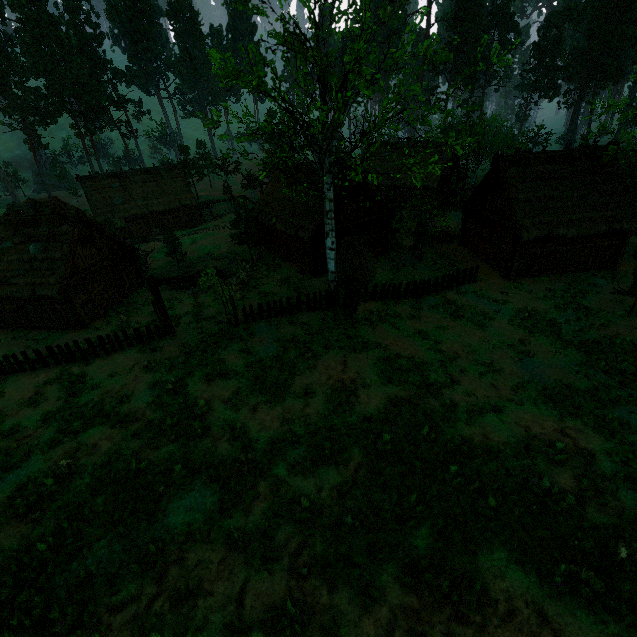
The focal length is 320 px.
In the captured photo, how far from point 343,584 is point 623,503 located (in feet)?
26.0

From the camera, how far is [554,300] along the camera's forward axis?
20531mm

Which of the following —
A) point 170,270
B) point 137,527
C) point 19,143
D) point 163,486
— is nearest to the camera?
point 137,527

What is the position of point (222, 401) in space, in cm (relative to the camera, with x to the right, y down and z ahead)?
(-410, 355, 1361)

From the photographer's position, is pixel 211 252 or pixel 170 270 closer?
pixel 170 270

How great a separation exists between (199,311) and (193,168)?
4290cm

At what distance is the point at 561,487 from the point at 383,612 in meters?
6.25

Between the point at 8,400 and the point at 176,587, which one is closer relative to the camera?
the point at 176,587

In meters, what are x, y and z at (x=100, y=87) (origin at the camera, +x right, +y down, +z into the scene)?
(-37.13, -39.33, 54.12)

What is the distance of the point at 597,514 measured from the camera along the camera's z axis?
852cm

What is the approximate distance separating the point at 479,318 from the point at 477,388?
6.71m

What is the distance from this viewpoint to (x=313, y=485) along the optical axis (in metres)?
9.92

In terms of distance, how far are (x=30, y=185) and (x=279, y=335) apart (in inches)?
3366

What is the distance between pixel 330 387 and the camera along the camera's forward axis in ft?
45.3

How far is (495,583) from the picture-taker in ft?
24.1

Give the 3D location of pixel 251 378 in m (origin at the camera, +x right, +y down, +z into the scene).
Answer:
(-3.11, 2.79, 14.73)

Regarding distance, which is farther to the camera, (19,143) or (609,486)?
(19,143)

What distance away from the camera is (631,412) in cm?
1170

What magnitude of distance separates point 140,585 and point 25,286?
24331 mm

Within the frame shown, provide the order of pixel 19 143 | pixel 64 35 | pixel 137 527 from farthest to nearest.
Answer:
1. pixel 19 143
2. pixel 64 35
3. pixel 137 527

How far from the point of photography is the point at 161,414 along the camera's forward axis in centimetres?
1314

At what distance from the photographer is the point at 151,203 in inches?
1645

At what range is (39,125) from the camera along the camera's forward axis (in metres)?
50.3
